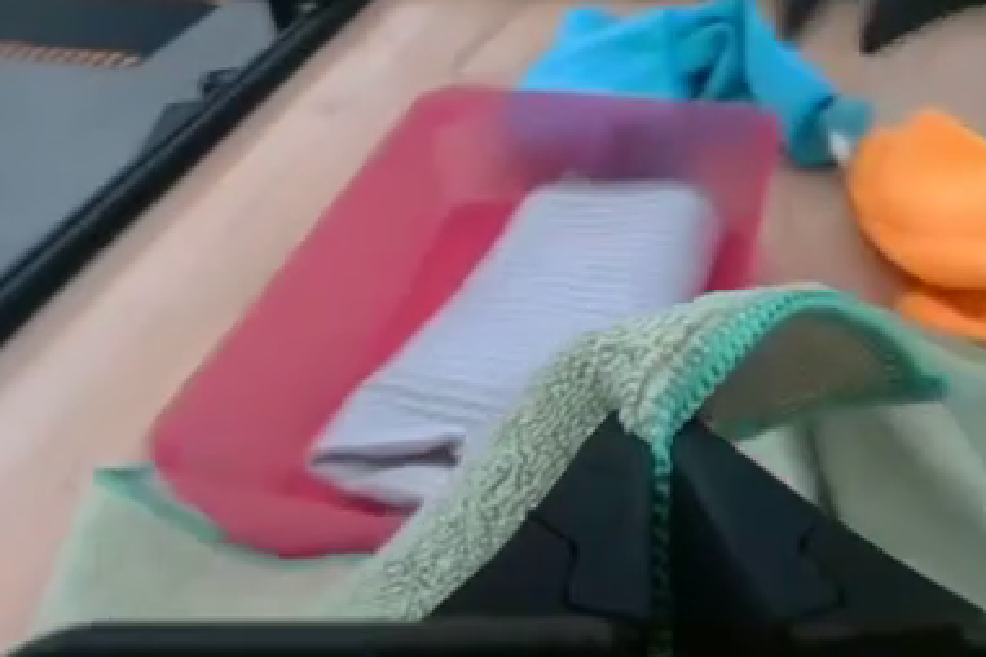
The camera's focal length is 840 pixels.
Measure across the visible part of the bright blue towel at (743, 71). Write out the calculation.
True span ≈ 21.5 cm
Edge pixels: (562, 22), (869, 106)
Span in the image = √((869 − 562)² + (106 − 22)²) = 318 px
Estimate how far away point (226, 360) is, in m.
0.315
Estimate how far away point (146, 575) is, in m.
0.289
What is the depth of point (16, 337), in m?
0.431
